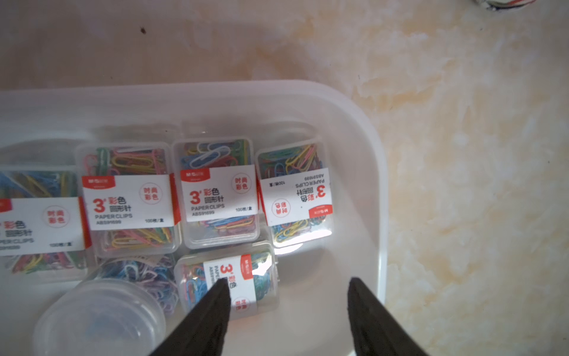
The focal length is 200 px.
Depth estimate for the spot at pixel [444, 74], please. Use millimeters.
171
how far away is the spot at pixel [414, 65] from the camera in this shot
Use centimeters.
16.5
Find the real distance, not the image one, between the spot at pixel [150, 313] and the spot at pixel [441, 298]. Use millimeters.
271
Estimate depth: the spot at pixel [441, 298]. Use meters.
0.218
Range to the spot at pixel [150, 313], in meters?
0.113
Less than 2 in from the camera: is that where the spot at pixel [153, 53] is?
no
